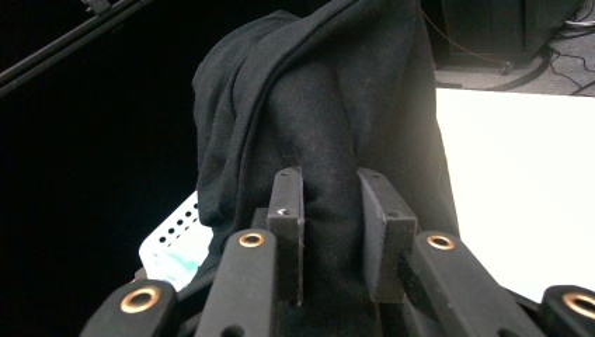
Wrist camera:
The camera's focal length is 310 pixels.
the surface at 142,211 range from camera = 1.016 meters
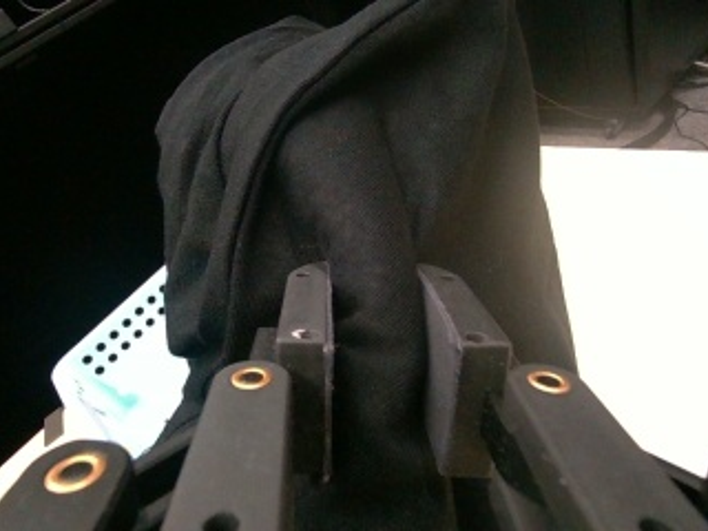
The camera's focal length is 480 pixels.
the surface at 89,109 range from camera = 0.909 meters
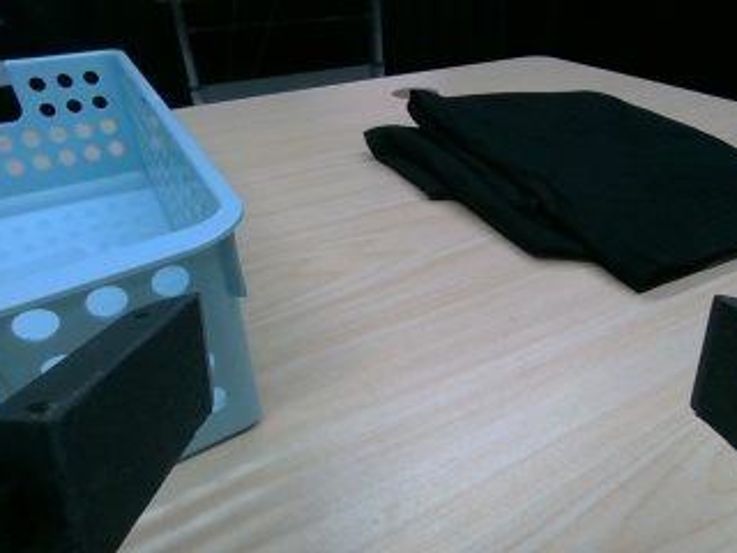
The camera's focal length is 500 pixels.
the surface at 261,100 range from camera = 0.547 meters
